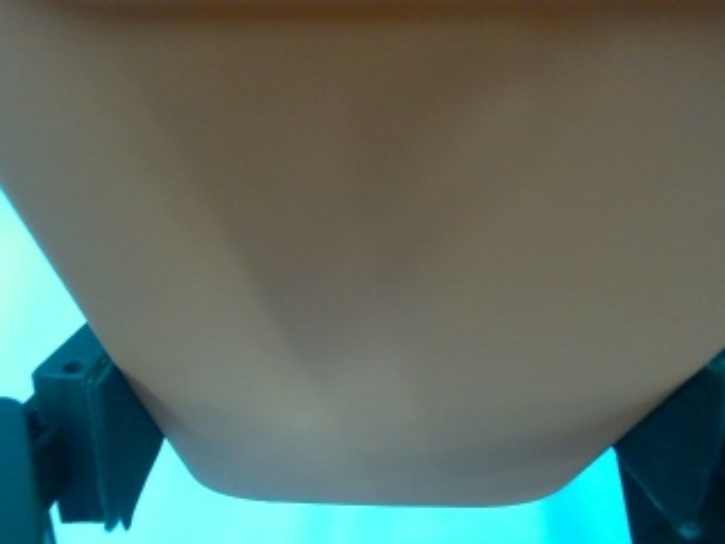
Q1. Tell me how far into the scene the case seen at (386, 250) sits, measured from the camera.
1. 3.6 inches
2. 1.8 inches
3. 7.0 inches
4. 0.9 inches
A1. 2

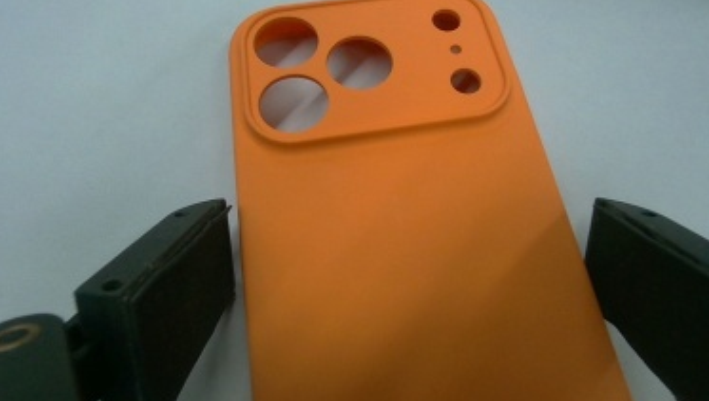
Q2. Tell me how far into the scene the orange phone case seen at (390, 223) sits, measured from the camera.
1. 6.9 inches
2. 3.3 inches
3. 0.8 inches
4. 1.6 inches
A2. 2

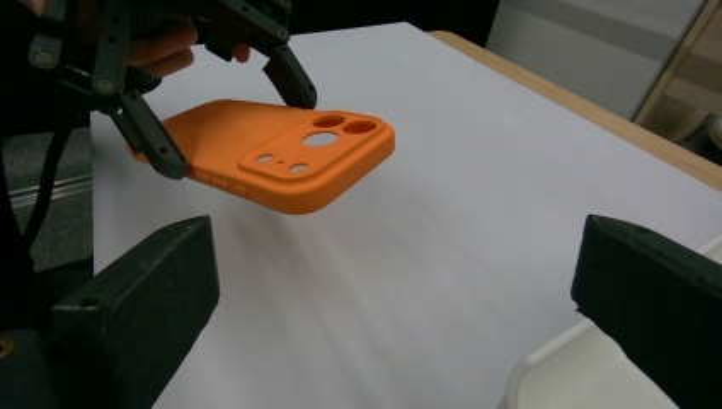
Q3. Tell me how far into the scene the point at (680, 392) sits, measured from the camera.
1. 8.2 inches
2. 4.6 inches
3. 2.6 inches
A3. 3

